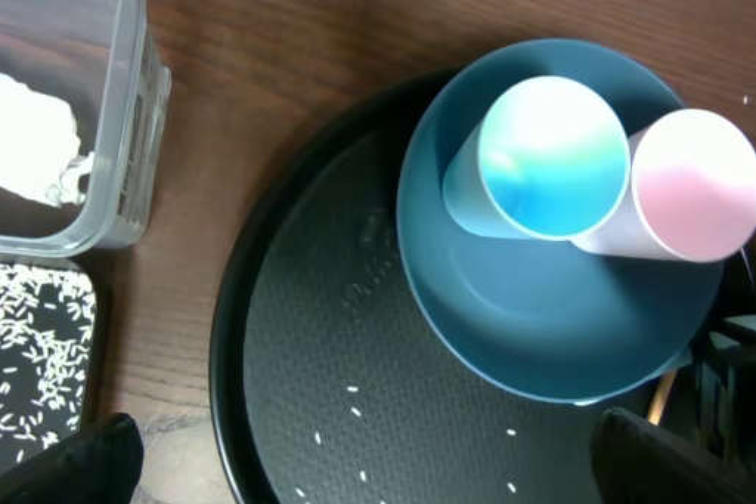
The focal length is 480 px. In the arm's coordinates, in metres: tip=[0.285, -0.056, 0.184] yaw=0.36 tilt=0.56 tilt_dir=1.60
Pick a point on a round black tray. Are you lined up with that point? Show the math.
Round black tray: at (330, 353)
Going straight down, the gripper lands at: (301, 345)
Error right in the image ≈ 0.017 m
Error up in the image ≈ -0.005 m
Image right, in the arm's axes = (cos(yaw), sin(yaw)) = (cos(0.36), sin(0.36)) = (0.936, 0.352)
Image up, in the arm's axes = (-sin(yaw), cos(yaw)) = (-0.352, 0.936)
Move = error right × image right + error up × image up = 0.017 × (0.936, 0.352) + (-0.005) × (-0.352, 0.936) = (0.018, 0.001) m
New position = tip + move = (0.285, -0.056) + (0.018, 0.001) = (0.303, -0.055) m
Distance to move = √(0.018² + 0.001²) = 0.018 m
Lined up (within 0.02 m)? 0.018 < 0.02, so yes
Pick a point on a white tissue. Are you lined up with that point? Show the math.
White tissue: at (8, 141)
Going straight down, the gripper lands at: (301, 345)
Error right in the image ≈ -0.147 m
Error up in the image ≈ 0.102 m
Image right, in the arm's axes = (cos(yaw), sin(yaw)) = (cos(0.36), sin(0.36)) = (0.936, 0.352)
Image up, in the arm's axes = (-sin(yaw), cos(yaw)) = (-0.352, 0.936)
Move = error right × image right + error up × image up = -0.147 × (0.936, 0.352) + 0.102 × (-0.352, 0.936) = (-0.173, 0.044) m
New position = tip + move = (0.285, -0.056) + (-0.173, 0.044) = (0.112, -0.012) m
Distance to move = √((-0.173)² + 0.044²) = 0.179 m
Lined up (within 0.02 m)? 0.179 ≥ 0.02, so no
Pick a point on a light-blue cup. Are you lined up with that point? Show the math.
Light-blue cup: at (536, 176)
Going straight down, the gripper lands at: (301, 345)
Error right in the image ≈ 0.128 m
Error up in the image ≈ 0.097 m
Image right, in the arm's axes = (cos(yaw), sin(yaw)) = (cos(0.36), sin(0.36)) = (0.936, 0.352)
Image up, in the arm's axes = (-sin(yaw), cos(yaw)) = (-0.352, 0.936)
Move = error right × image right + error up × image up = 0.128 × (0.936, 0.352) + 0.097 × (-0.352, 0.936) = (0.086, 0.136) m
New position = tip + move = (0.285, -0.056) + (0.086, 0.136) = (0.371, 0.080) m
Distance to move = √(0.086² + 0.136²) = 0.161 m
Lined up (within 0.02 m)? 0.161 ≥ 0.02, so no
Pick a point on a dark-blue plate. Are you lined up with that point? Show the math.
Dark-blue plate: at (566, 322)
Going straight down, the gripper lands at: (301, 345)
Error right in the image ≈ 0.166 m
Error up in the image ≈ 0.012 m
Image right, in the arm's axes = (cos(yaw), sin(yaw)) = (cos(0.36), sin(0.36)) = (0.936, 0.352)
Image up, in the arm's axes = (-sin(yaw), cos(yaw)) = (-0.352, 0.936)
Move = error right × image right + error up × image up = 0.166 × (0.936, 0.352) + 0.012 × (-0.352, 0.936) = (0.151, 0.070) m
New position = tip + move = (0.285, -0.056) + (0.151, 0.070) = (0.436, 0.014) m
Distance to move = √(0.151² + 0.070²) = 0.166 m
Lined up (within 0.02 m)? 0.166 ≥ 0.02, so no
